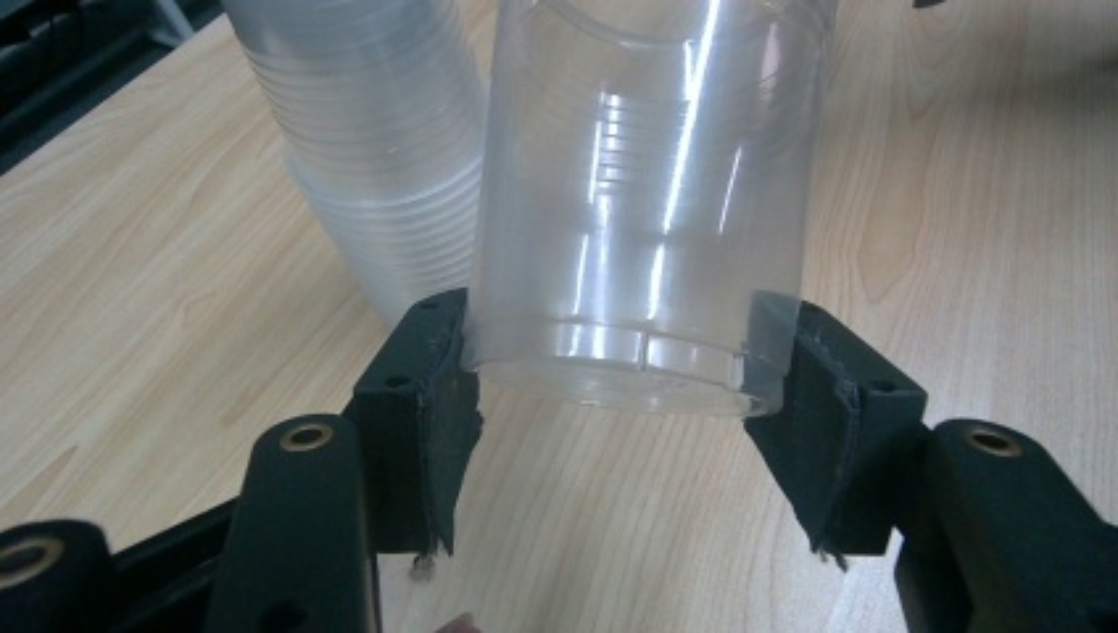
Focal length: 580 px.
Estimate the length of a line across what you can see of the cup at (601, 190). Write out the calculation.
Physical span ≈ 4.9 cm
Edge pixels: (484, 178), (806, 212)
Span in the image = √((806 − 484)² + (212 − 178)²) = 324 px
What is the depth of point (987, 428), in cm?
7.1
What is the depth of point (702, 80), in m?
0.076
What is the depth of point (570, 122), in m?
0.079
